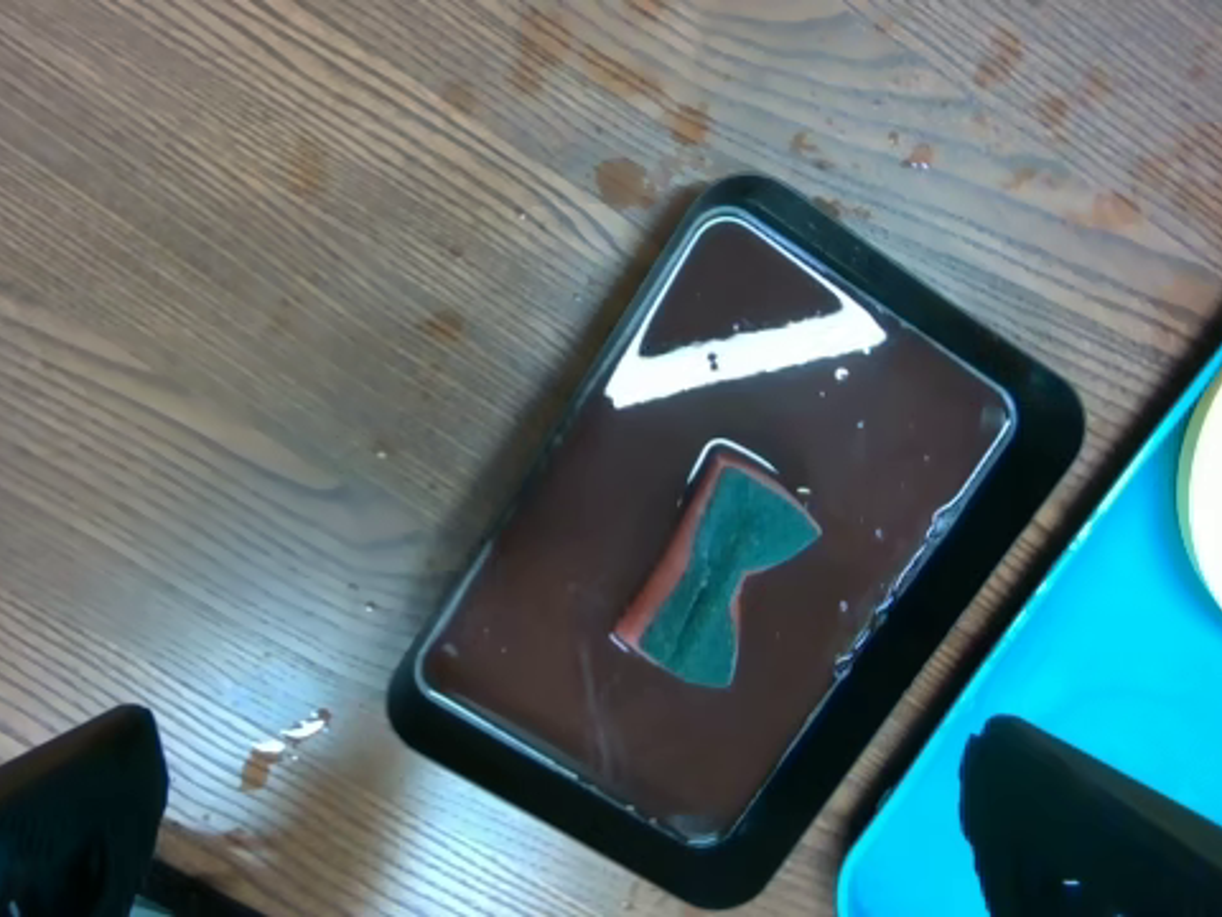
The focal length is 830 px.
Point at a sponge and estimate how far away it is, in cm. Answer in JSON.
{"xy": [747, 526], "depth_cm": 36.6}
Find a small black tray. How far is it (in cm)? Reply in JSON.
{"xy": [719, 874], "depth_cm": 38.1}
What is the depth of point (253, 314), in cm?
35.1
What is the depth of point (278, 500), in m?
0.363
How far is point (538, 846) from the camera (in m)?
0.390
